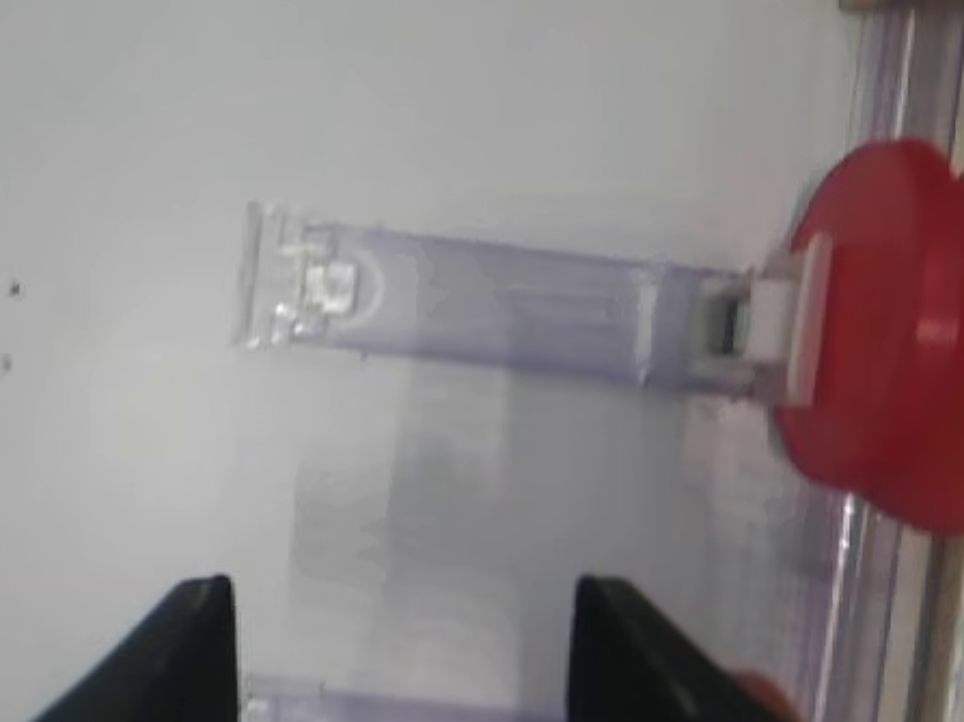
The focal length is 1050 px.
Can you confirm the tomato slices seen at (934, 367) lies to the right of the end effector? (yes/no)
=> yes
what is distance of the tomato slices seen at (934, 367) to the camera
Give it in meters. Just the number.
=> 0.220
